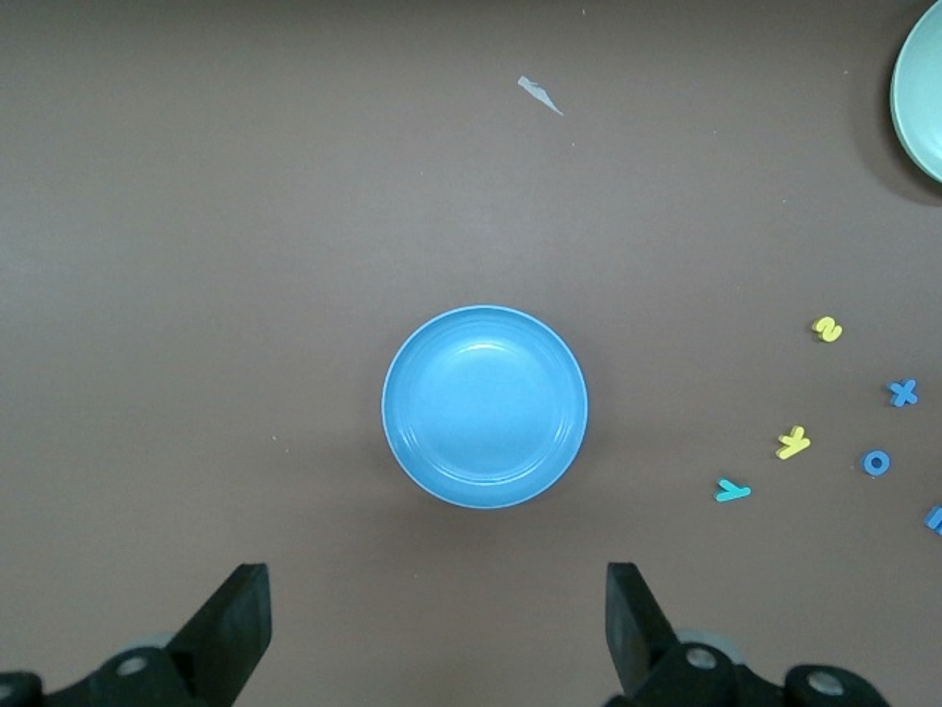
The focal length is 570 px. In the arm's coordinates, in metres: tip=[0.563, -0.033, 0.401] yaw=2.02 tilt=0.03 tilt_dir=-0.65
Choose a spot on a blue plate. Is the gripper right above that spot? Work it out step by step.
Blue plate: pixel (486, 401)
Where the gripper would land: (477, 381)
Offset right in the image ≈ 0.008 m
Offset up in the image ≈ -0.020 m
Image right, in the arm's axes = (cos(yaw), sin(yaw)) = (cos(2.02), sin(2.02)) = (-0.434, 0.901)
Image up, in the arm's axes = (-sin(yaw), cos(yaw)) = (-0.901, -0.434)
Move = offset right × image right + offset up × image up = 0.008 × (-0.434, 0.901) + (-0.020) × (-0.901, -0.434) = (0.015, 0.016) m
Goal = tip + move = (0.563, -0.033) + (0.015, 0.016) = (0.578, -0.017) m
Length of the move = √(0.015² + 0.016²) = 0.022 m
Lined up (within 0.02 m)? 0.022 ≥ 0.02, so no
